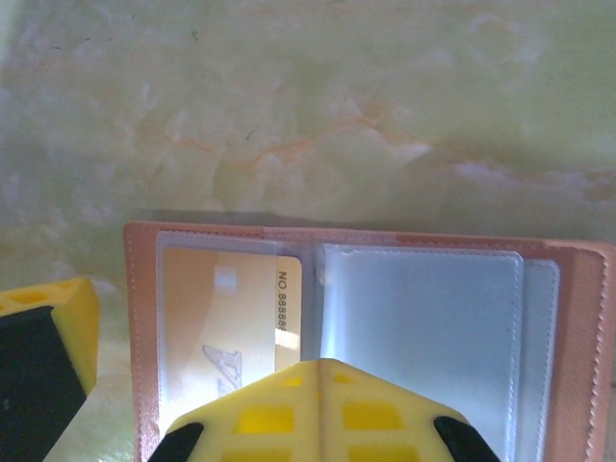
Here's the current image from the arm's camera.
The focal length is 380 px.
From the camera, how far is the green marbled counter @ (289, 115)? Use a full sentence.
As far as I can tell, the green marbled counter @ (289, 115) is 127 millimetres from the camera.
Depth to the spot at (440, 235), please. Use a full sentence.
The picture puts the spot at (440, 235) at a depth of 114 millimetres.
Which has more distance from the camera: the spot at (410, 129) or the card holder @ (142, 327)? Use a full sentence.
Of the card holder @ (142, 327) and the spot at (410, 129), the more distant from the viewpoint is the card holder @ (142, 327).
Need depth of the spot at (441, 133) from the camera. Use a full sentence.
The camera is separated from the spot at (441, 133) by 113 millimetres.
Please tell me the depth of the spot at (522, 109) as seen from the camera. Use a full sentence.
In this image, the depth of the spot at (522, 109) is roughly 106 millimetres.
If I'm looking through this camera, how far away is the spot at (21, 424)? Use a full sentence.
Measured from the camera, the spot at (21, 424) is 103 millimetres away.
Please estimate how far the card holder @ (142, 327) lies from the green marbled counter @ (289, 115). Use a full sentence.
The card holder @ (142, 327) and the green marbled counter @ (289, 115) are 103 millimetres apart.
